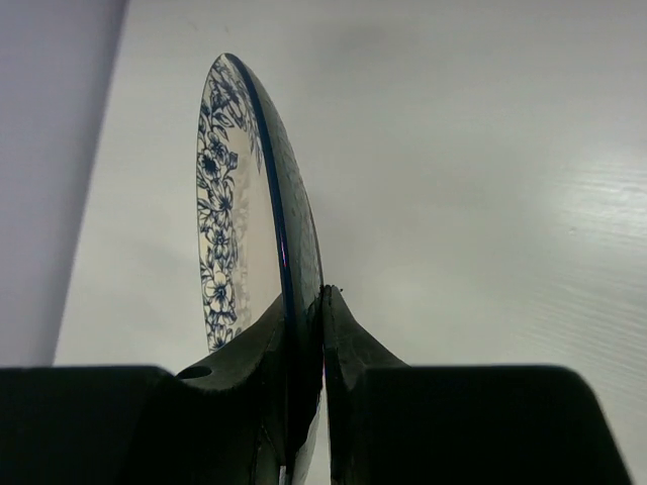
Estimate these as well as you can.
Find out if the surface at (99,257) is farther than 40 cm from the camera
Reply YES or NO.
YES

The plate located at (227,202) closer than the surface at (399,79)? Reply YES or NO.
YES

